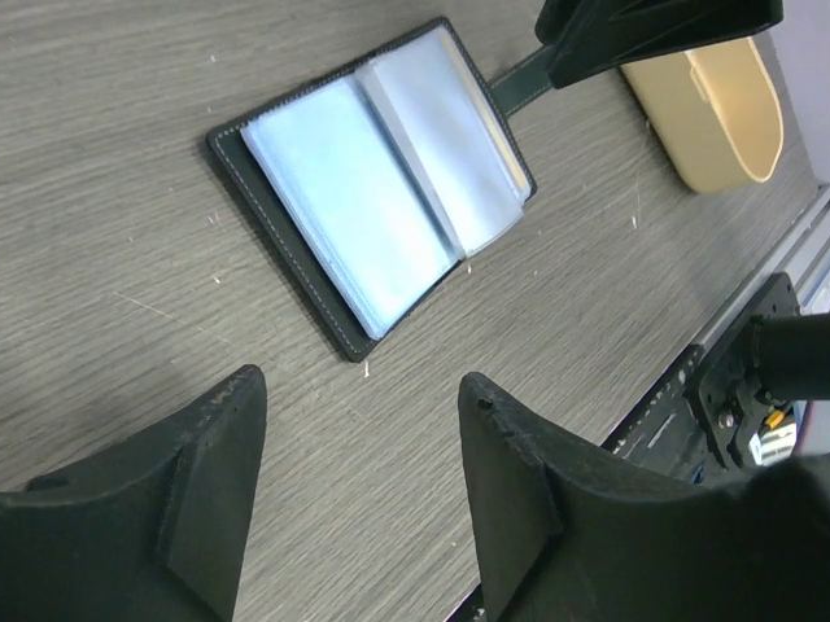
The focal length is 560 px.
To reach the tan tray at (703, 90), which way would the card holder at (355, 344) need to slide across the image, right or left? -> Right
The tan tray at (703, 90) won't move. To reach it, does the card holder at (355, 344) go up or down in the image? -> Up
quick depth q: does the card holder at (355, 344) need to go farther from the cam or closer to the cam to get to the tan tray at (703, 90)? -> Farther
